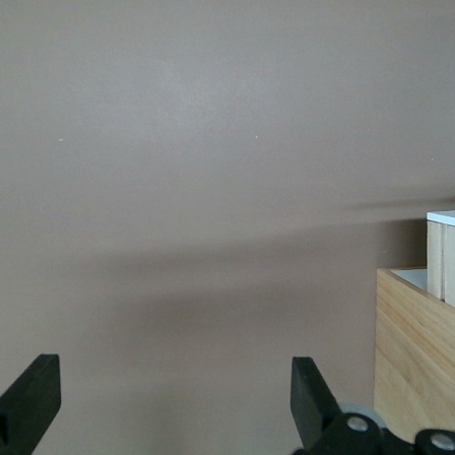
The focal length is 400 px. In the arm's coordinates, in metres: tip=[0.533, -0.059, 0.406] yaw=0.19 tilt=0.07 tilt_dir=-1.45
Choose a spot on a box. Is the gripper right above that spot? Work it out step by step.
Box: at (448, 364)
Where the gripper would land: (196, 212)
Gap right in the picture ≈ 0.267 m
Gap up in the picture ≈ -0.138 m
Picture right, in the arm's axes = (cos(yaw), sin(yaw)) = (cos(0.19), sin(0.19)) = (0.982, 0.189)
Picture up, in the arm's axes = (-sin(yaw), cos(yaw)) = (-0.189, 0.982)
Move = gap right * picture right + gap up * picture up = 0.267 * (0.982, 0.189) + (-0.138) * (-0.189, 0.982) = (0.288, -0.085) m
Goal = tip + move = (0.533, -0.059) + (0.288, -0.085) = (0.821, -0.144) m
Distance to move = sqrt(0.288^2 + (-0.085)^2) = 0.300 m
Lined up (within 0.02 m)? 0.300 >= 0.02, so no
